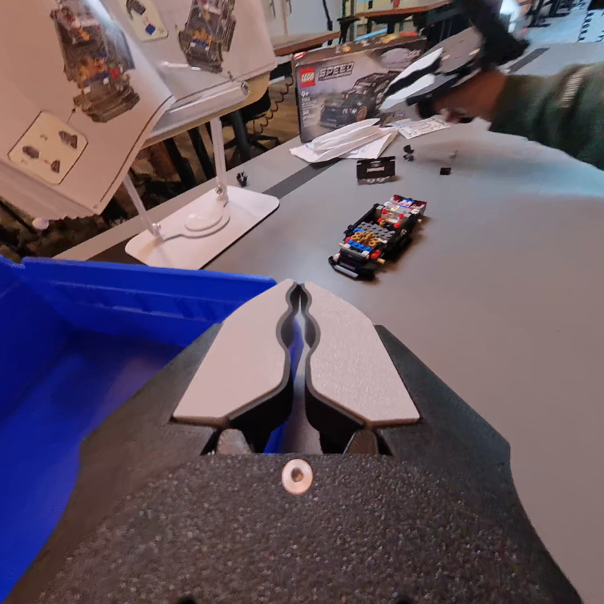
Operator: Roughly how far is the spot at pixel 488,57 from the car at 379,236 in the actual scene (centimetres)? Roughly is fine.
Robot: 28 centimetres
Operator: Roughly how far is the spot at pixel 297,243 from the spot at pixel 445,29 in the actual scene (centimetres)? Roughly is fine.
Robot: 439 centimetres
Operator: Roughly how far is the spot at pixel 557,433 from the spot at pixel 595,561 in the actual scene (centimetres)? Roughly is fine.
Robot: 7 centimetres
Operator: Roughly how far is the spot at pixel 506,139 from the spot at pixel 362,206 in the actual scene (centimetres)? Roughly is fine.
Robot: 34 centimetres
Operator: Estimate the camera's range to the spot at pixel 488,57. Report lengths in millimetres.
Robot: 334 millimetres
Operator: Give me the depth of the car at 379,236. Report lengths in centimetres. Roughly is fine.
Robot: 31 centimetres
